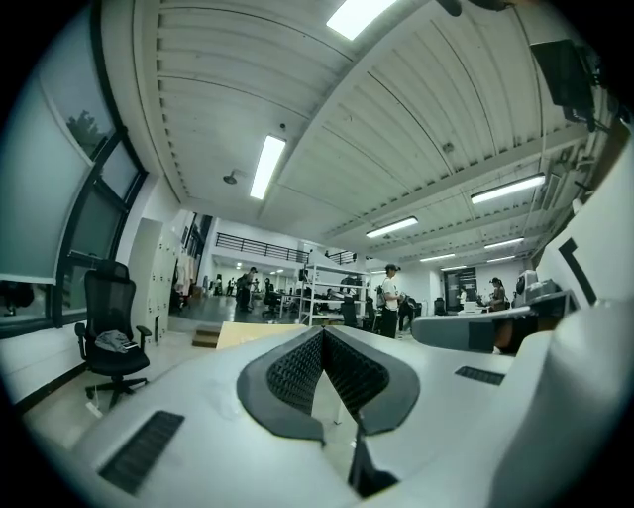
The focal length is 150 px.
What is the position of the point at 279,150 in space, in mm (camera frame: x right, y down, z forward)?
(-384, -1004, 1266)

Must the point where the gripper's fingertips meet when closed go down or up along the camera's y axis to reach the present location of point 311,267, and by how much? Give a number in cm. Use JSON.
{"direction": "down", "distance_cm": 30.6}

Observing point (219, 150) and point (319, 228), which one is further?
point (319, 228)

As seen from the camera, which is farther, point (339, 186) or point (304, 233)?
point (304, 233)

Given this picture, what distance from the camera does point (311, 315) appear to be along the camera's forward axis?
308.1cm

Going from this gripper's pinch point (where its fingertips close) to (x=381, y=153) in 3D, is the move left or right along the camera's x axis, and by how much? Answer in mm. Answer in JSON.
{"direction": "right", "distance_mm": 755}

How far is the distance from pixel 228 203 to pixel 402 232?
4.27 m

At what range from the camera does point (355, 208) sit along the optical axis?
284.6cm

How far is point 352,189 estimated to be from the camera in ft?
7.49

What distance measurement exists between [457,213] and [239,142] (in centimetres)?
397.7

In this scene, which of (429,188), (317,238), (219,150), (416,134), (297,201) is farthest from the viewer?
(317,238)

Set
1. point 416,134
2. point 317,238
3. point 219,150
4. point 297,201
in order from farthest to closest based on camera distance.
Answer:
point 317,238 → point 297,201 → point 219,150 → point 416,134

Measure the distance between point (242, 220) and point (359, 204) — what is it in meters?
2.58

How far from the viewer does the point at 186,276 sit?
2757mm

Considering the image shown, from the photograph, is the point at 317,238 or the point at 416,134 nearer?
the point at 416,134

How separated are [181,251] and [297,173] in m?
3.07

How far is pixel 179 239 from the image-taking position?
2773 millimetres

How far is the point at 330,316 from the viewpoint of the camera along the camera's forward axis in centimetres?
335.6

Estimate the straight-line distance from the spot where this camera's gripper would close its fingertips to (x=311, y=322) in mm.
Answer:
3355

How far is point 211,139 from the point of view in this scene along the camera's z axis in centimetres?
137.1

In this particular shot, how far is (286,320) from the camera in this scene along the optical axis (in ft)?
12.77

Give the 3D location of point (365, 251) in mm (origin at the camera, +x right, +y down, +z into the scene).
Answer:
(1489, -59, 4748)

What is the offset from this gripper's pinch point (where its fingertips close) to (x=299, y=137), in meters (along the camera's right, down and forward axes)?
(-0.225, -1.335, 1.295)

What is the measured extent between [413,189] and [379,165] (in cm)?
78.6

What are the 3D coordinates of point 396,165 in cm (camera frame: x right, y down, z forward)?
(102.4, -116.8, 168.6)

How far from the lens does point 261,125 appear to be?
128.2 centimetres

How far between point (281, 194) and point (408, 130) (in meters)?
2.17
